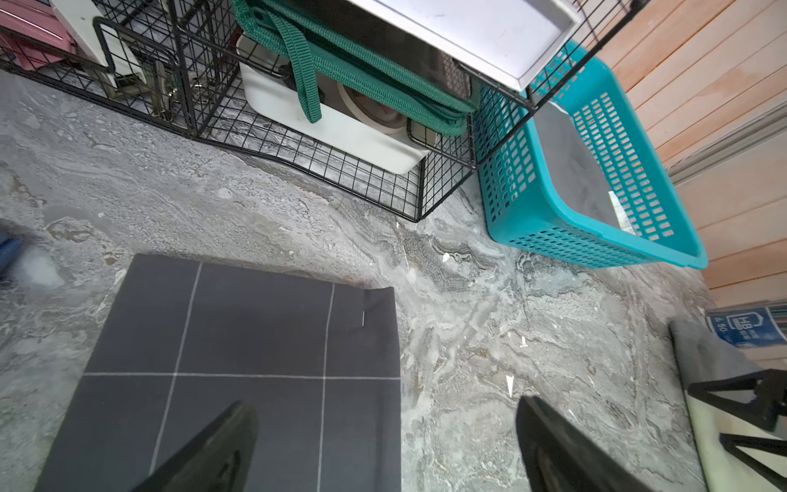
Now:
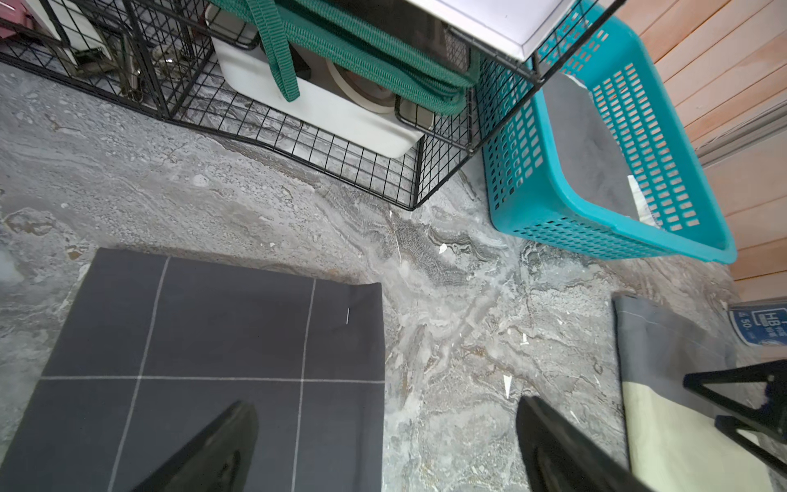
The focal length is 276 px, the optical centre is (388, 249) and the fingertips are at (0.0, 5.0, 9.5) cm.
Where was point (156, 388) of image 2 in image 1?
[190, 385]
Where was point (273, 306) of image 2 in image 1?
[295, 308]
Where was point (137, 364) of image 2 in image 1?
[173, 362]
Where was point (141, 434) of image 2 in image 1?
[177, 428]
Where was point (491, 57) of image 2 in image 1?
[491, 87]
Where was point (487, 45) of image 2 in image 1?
[490, 78]
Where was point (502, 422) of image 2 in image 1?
[507, 420]
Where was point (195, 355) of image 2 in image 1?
[225, 353]
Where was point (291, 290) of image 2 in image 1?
[311, 293]
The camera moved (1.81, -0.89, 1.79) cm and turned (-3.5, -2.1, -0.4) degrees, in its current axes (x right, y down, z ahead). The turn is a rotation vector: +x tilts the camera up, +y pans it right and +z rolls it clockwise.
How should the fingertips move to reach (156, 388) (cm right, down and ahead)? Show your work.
Same point in image 1: (190, 385)
Lens distortion: small
Without the rotation = (190, 385) rotated by (3.5, 2.1, 0.4) degrees = (209, 360)
Shift in x = 209 - 156 = 53 px
Pixels from centre = 209 - 388 = -179 px
Depth = (focal length * move right - pixels from centre * move ahead) / shift = (276 * 1.81 - (-179) * 1.79) / 53 = (499.56 - (-320.41)) / 53 = 819.97 / 53 = 15.5 cm
Right of the camera ~ -13.1 cm
Down from the camera ~ 7.4 cm
Offset = (right, down, depth) - fingertips = (-13.1, 7.4, 15.5) - (0.0, 5.0, 9.5) = (-13.1, 2.4, 6.0) cm
Would closing now pinch that exact spot? no
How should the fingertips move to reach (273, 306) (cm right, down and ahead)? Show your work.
Same point in image 1: (295, 308)
Lens distortion: small
Without the rotation = (295, 308) rotated by (3.5, 2.1, 0.4) degrees = (307, 289)
Shift in x = 307 - 273 = 34 px
Pixels from centre = 307 - 388 = -81 px
Depth = (focal length * move right - pixels from centre * move ahead) / shift = (276 * 1.81 - (-81) * 1.79) / 34 = (499.56 - (-144.99)) / 34 = 644.55 / 34 = 19.0 cm
Right of the camera ~ -7.9 cm
Down from the camera ~ 3.7 cm
Offset = (right, down, depth) - fingertips = (-7.9, 3.7, 19.0) - (0.0, 5.0, 9.5) = (-7.9, -1.3, 9.5) cm
Would closing now pinch that exact spot? no
